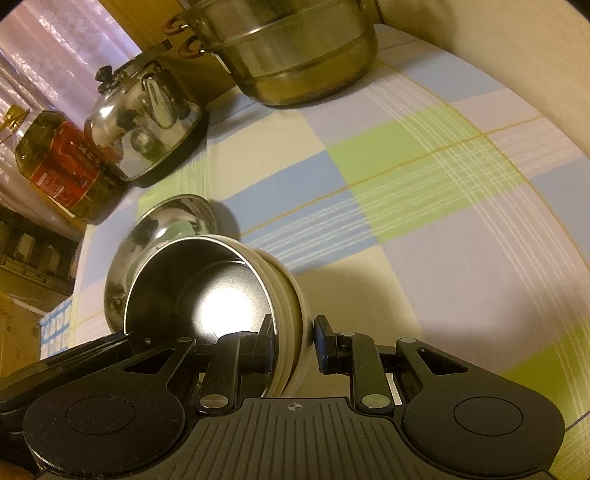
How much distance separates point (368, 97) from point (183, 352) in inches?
15.37

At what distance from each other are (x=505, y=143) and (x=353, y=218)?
0.670ft

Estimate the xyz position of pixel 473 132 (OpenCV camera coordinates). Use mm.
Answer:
(209, -143, 244)

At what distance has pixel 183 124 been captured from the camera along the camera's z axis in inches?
16.81

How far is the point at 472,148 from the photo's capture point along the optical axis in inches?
9.34

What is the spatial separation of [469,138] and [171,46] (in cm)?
50.0

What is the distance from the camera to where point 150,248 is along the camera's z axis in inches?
14.13

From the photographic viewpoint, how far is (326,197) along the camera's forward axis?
0.29 m

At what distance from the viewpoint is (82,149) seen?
410 millimetres

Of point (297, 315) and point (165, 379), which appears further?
point (297, 315)

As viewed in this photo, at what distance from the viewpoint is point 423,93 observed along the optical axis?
300mm

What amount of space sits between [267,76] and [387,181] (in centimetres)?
23.2

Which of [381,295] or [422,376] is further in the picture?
[381,295]

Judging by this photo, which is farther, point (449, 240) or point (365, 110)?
point (365, 110)

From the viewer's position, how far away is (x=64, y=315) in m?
0.98

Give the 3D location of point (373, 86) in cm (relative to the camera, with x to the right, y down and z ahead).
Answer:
(12.2, -25.5, 34.6)

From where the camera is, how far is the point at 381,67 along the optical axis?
362 millimetres
